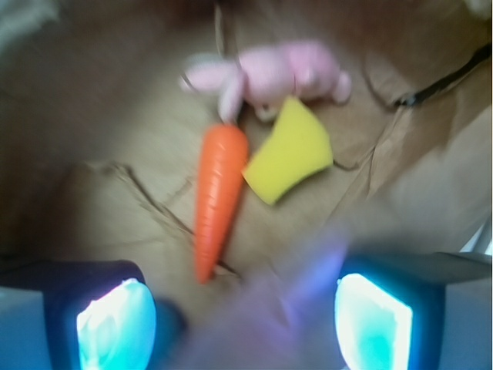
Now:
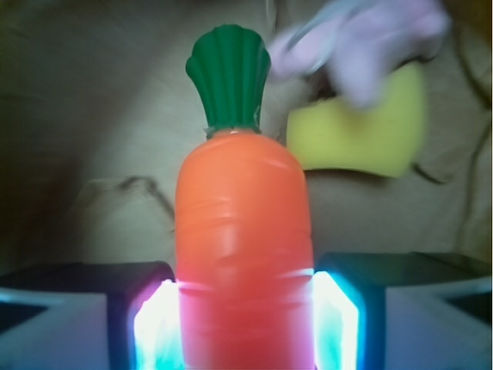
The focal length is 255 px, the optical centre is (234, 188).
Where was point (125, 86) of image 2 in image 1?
[111, 93]
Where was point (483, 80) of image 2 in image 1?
[380, 91]
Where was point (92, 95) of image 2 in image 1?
[84, 99]
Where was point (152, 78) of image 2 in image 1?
[132, 87]
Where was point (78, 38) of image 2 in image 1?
[76, 56]
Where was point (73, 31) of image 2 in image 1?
[73, 51]
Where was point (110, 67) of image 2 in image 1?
[100, 78]
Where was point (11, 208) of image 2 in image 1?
[17, 184]
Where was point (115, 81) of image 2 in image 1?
[103, 89]
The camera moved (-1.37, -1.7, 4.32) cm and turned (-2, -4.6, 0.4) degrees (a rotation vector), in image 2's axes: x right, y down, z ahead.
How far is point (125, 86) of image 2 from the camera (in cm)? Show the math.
Same point in image 1: (111, 93)
Lens distortion: small
Corrected for the turn = (111, 93) rotated by (2, 4.6, -0.4) degrees = (133, 87)
Shift in x = 133 - 125 = 8 px, too small to triangulate
Depth by eye ≈ 13.4 cm
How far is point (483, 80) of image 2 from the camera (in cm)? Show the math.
Same point in image 1: (380, 91)
Lens distortion: too large to triangulate
Depth by eye ≈ 11.3 cm
